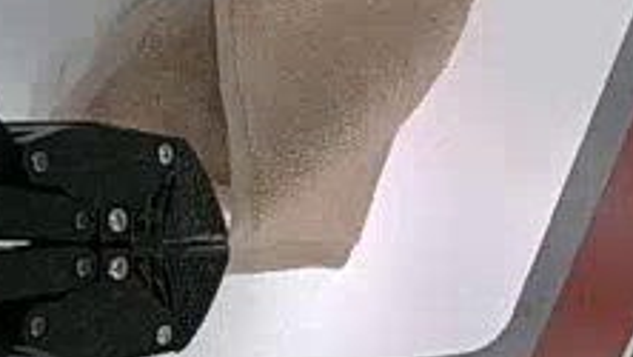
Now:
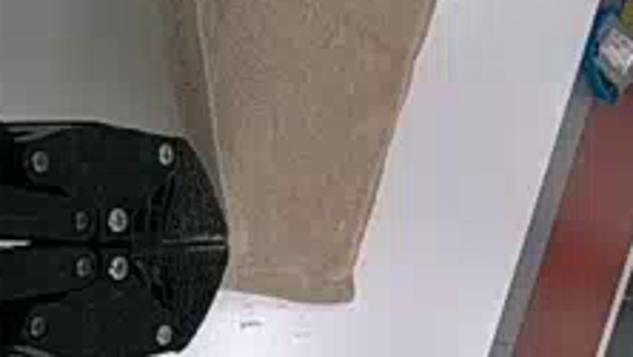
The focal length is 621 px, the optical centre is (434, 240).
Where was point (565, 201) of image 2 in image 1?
out of view
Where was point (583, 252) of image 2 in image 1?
out of view
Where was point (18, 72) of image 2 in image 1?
out of view
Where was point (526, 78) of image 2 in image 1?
out of view
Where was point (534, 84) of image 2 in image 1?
out of view
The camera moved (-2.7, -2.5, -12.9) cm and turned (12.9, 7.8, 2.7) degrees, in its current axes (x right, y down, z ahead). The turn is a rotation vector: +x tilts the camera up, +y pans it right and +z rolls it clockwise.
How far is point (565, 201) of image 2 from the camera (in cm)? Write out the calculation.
Match in image 1: out of view, so can't triangulate
Depth ≈ 241.9 cm
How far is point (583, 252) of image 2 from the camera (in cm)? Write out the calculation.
Match in image 1: out of view, so can't triangulate
Depth ≈ 265.2 cm
